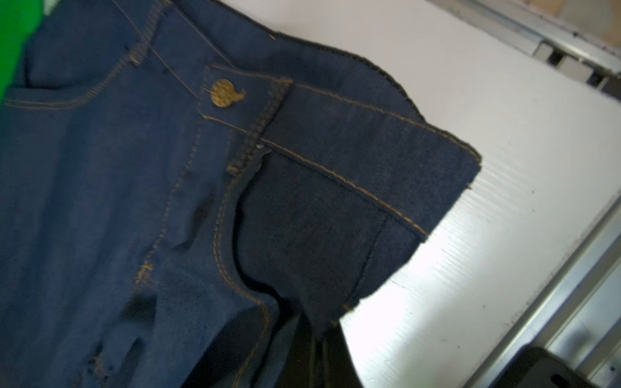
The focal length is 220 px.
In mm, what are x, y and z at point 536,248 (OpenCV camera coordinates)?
(151, 39, 150)

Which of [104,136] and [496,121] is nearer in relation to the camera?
[496,121]

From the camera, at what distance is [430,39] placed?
0.523ft

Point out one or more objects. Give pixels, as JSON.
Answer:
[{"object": "brass button", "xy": [222, 92]}]

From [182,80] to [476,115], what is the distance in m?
0.22

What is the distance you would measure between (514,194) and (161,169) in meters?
0.26

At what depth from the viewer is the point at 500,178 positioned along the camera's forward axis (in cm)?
15.3

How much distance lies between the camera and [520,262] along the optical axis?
0.499ft

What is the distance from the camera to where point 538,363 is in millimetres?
142

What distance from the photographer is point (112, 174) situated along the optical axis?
0.18 metres

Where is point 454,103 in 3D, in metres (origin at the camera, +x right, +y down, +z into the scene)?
(0.099, -0.057, 0.158)

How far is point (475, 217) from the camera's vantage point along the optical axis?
0.514 ft

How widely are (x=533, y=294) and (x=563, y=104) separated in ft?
0.40

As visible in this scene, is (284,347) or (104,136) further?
(104,136)

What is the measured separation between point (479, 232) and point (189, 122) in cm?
22.3

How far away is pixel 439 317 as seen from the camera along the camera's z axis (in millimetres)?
163

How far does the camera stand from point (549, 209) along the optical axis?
0.486 ft
